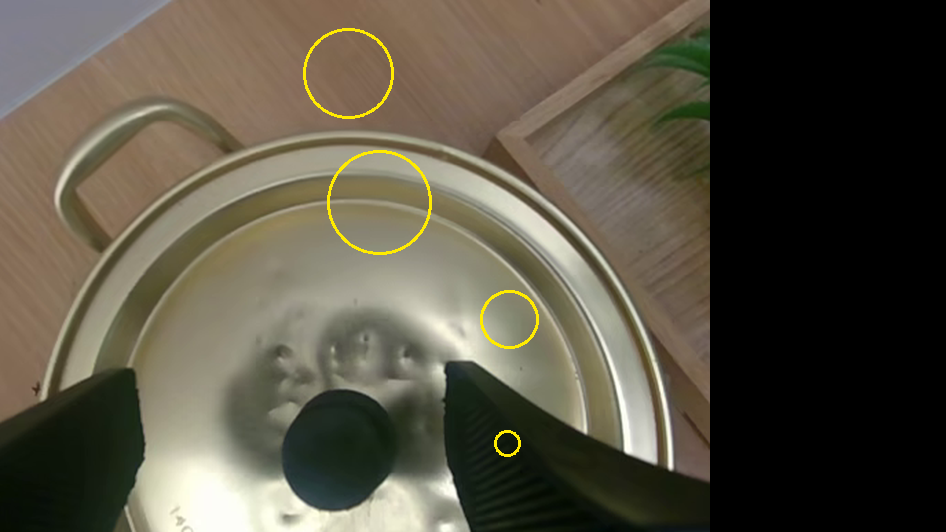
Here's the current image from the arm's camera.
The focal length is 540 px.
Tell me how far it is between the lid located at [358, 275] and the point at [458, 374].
Around 5.1 cm.

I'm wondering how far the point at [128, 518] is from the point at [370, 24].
Around 21.9 cm.

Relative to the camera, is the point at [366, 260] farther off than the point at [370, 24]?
No.

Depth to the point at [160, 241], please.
Around 15.6 cm.

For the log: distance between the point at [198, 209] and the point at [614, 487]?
Around 12.9 cm.

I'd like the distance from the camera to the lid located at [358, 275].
Around 15.4 cm.

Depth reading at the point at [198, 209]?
Around 15.7 cm.

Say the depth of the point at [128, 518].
Around 15.0 cm.

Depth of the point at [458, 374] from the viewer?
Around 11.2 cm.

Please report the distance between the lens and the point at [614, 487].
Around 6.1 cm.

